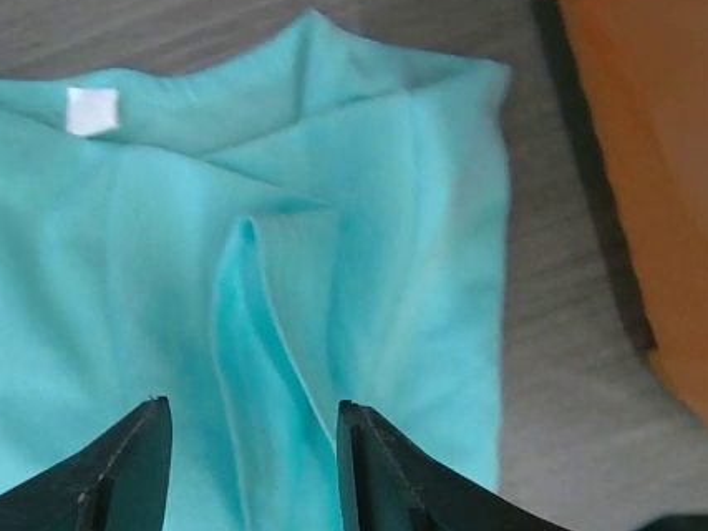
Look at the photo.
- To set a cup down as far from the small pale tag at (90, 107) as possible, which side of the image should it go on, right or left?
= right
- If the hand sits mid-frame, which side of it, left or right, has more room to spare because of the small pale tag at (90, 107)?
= right
